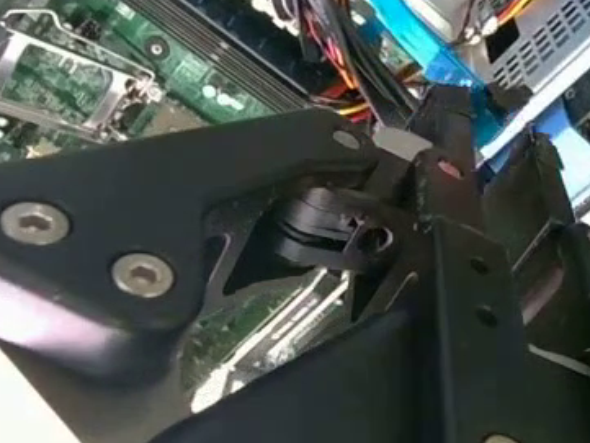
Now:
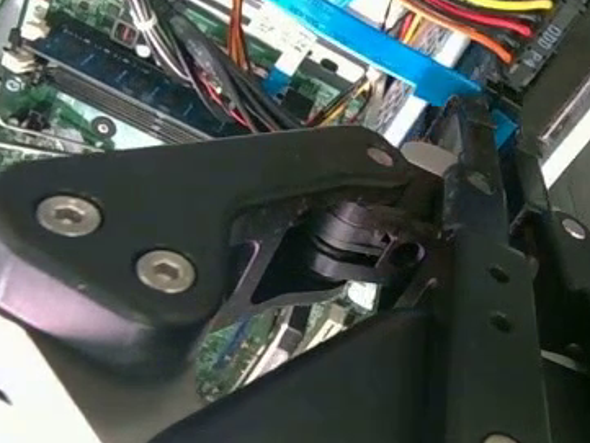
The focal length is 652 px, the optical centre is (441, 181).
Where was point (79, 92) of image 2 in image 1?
[144, 7]
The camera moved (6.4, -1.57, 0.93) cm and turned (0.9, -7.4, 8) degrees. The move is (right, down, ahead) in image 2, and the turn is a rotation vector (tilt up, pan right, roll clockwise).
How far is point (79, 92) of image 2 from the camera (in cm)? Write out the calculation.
Match in image 1: (144, 7)
Lens distortion: small
Without the rotation = (144, 7) rotated by (-0.9, 7.4, -8) degrees = (222, 61)
Parallax in x = 222 − 79 = 143 px
Pixels from centre = 222 − 441 = -219 px
Depth = (focal length × move right − pixels from centre × move ahead) / parallax = (652 × 6.4 − (-219) × 0.93) / 143 = (4172.8 − (-203.67)) / 143 = 4376.47 / 143 = 30.6 cm
